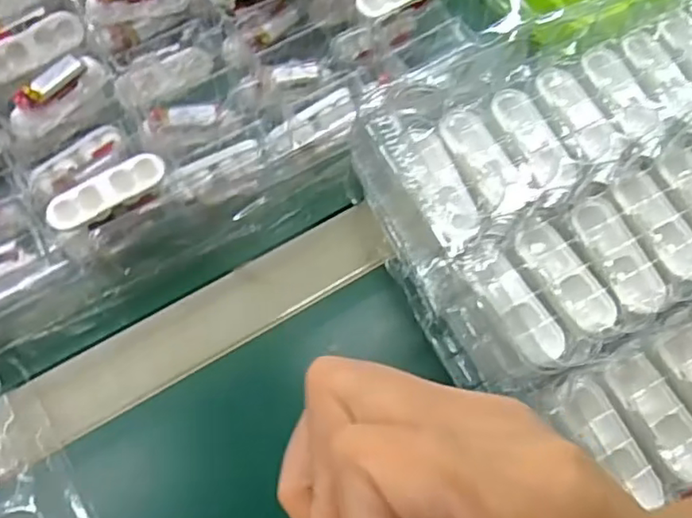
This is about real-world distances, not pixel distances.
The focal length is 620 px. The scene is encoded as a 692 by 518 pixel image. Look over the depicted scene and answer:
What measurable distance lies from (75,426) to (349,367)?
0.781ft

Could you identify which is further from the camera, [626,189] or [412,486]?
[626,189]

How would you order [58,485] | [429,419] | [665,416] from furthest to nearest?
1. [58,485]
2. [665,416]
3. [429,419]

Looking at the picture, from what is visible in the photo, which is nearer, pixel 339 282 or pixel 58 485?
pixel 58 485

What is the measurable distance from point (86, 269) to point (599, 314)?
27.8cm

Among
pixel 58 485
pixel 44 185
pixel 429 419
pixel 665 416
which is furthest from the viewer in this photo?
pixel 44 185

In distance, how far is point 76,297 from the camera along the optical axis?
357mm

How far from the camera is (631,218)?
325mm

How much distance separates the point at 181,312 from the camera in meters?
0.36

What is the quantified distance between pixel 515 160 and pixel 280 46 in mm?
174

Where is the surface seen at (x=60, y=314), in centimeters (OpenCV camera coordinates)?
(-16.2, 3.1, 35.4)

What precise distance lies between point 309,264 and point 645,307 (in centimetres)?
18.3

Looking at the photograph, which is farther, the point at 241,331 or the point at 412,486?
the point at 241,331

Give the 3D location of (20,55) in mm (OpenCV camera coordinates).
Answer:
(-195, -122, 373)

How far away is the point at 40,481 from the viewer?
0.32 meters

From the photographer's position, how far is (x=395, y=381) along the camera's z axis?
0.15m

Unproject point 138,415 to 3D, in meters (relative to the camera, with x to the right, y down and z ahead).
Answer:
(-0.113, 0.085, 0.341)

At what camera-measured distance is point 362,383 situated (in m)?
0.15

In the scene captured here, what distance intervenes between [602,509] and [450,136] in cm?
23.7

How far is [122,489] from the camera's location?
0.33m

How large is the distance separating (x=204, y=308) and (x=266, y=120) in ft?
0.39

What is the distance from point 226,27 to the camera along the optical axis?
0.40 metres

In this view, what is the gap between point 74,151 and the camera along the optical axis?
1.240 feet
